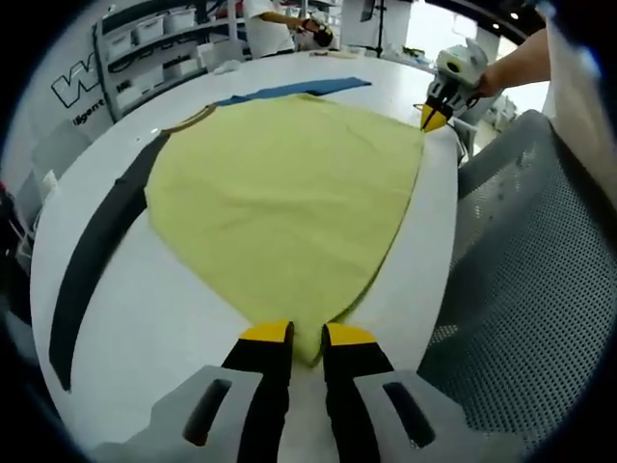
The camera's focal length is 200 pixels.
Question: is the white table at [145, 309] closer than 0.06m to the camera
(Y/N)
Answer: N.

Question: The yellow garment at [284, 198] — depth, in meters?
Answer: 0.186m.

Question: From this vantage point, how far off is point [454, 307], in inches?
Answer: 5.0in.

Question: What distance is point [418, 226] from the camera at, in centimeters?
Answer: 17.2cm.

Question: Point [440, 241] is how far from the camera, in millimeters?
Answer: 163mm.

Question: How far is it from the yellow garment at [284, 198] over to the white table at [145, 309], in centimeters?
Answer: 16.2cm.

